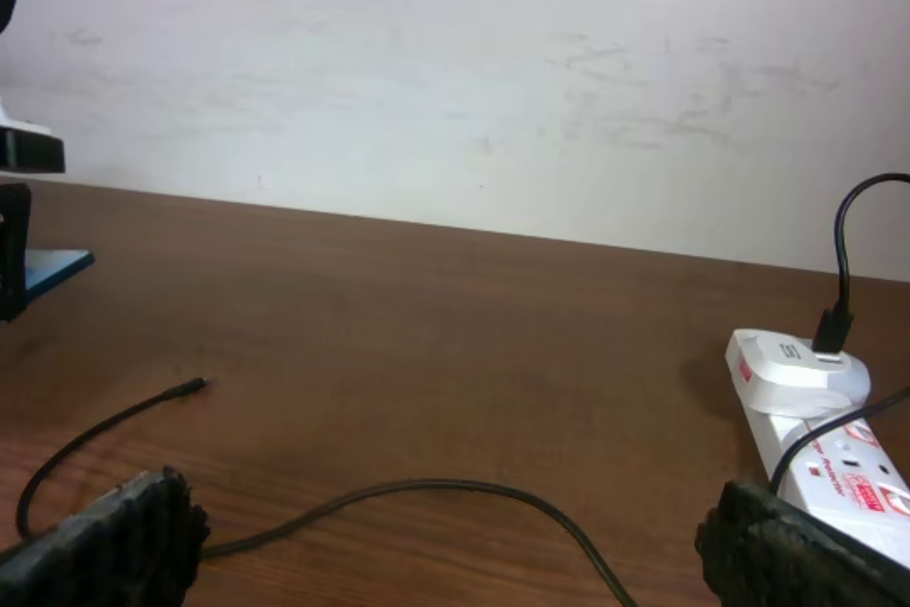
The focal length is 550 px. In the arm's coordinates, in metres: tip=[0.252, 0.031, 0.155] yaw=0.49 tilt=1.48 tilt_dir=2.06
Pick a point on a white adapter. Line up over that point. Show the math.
White adapter: pixel (841, 486)
Going straight down, the gripper lands: below the image
Offset right in the image ≈ 0.208 m
Offset up in the image ≈ 0.136 m
Image right, in the arm's axes = (cos(yaw), sin(yaw)) = (cos(0.49), sin(0.49)) = (0.882, 0.471)
Image up, in the arm's axes = (-sin(yaw), cos(yaw)) = (-0.471, 0.882)
Move = offset right · image right + offset up · image up = 0.208 · (0.882, 0.471) + 0.136 · (-0.471, 0.882) = (0.119, 0.218) m
Goal = tip + move = (0.252, 0.031) + (0.119, 0.218) = (0.371, 0.249) m
Length of the move = √(0.119² + 0.218²) = 0.248 m
Already lined up (within 0.02 m)? 0.248 ≥ 0.02, so no
